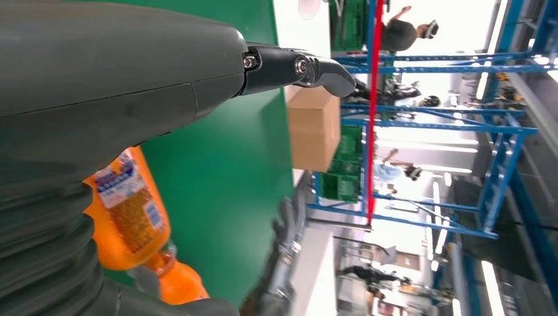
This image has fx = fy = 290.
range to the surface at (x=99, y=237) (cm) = 26.4
